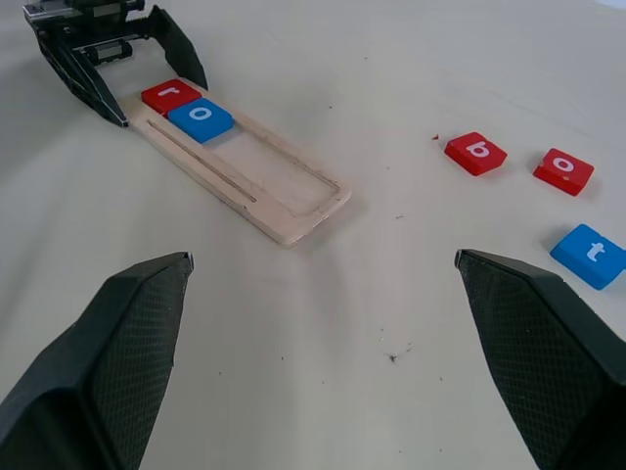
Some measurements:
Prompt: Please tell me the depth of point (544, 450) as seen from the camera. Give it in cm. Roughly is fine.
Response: 7 cm

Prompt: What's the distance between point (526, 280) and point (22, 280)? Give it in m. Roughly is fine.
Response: 0.22 m

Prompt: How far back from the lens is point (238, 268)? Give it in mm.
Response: 206 mm

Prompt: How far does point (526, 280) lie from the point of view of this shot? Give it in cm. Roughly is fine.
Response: 7 cm

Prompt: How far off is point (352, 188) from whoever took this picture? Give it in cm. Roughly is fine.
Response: 25 cm

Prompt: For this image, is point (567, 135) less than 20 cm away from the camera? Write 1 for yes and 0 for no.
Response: 0

